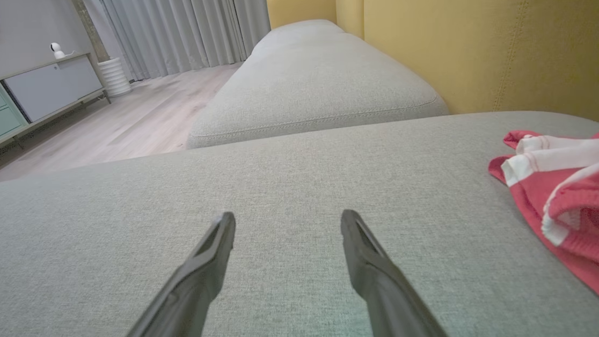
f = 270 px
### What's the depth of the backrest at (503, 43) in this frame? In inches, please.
17.6

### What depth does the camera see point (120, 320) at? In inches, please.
5.8

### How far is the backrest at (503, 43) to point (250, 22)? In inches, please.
131.4

